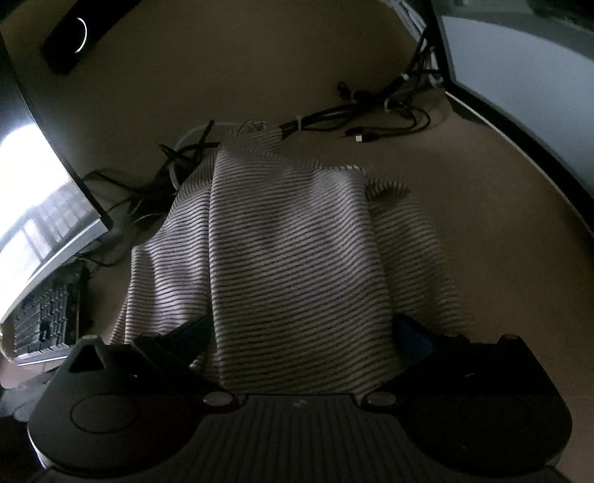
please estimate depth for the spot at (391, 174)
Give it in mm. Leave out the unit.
236

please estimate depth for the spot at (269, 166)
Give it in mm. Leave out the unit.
231

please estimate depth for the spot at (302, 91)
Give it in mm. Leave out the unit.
319

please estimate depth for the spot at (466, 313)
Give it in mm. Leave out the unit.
142

